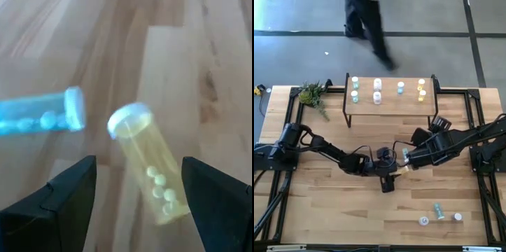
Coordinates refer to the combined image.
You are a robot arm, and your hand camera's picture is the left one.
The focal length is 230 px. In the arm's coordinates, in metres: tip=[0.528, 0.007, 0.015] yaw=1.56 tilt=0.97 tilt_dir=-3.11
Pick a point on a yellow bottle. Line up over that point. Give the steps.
Yellow bottle: at (150, 172)
Going straight down, the gripper lands at: (143, 185)
Gap right in the image ~ 0.005 m
Gap up in the image ~ 0.007 m
Image right, in the arm's axes = (cos(yaw), sin(yaw)) = (cos(1.56), sin(1.56)) = (0.011, 1.000)
Image up, in the arm's axes = (-sin(yaw), cos(yaw)) = (-1.000, 0.011)
Move = gap right * image right + gap up * image up = 0.005 * (0.011, 1.000) + 0.007 * (-1.000, 0.011) = (-0.007, 0.005) m
Target = tip + move = (0.528, 0.007) + (-0.007, 0.005) = (0.521, 0.012) m
Length of the move = sqrt((-0.007)**2 + 0.005**2) = 0.009 m
Lined up to begin with (within 0.02 m)? 0.009 < 0.02, so yes
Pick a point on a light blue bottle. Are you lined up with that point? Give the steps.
Light blue bottle: at (31, 118)
Going straight down, the gripper lands at: (143, 185)
Gap right in the image ~ -0.069 m
Gap up in the image ~ 0.042 m
Image right, in the arm's axes = (cos(yaw), sin(yaw)) = (cos(1.56), sin(1.56)) = (0.011, 1.000)
Image up, in the arm's axes = (-sin(yaw), cos(yaw)) = (-1.000, 0.011)
Move = gap right * image right + gap up * image up = -0.069 * (0.011, 1.000) + 0.042 * (-1.000, 0.011) = (-0.043, -0.069) m
Target = tip + move = (0.528, 0.007) + (-0.043, -0.069) = (0.485, -0.062) m
Length of the move = sqrt((-0.043)**2 + (-0.069)**2) = 0.081 m
Lined up (within 0.02 m)? 0.081 >= 0.02, so no
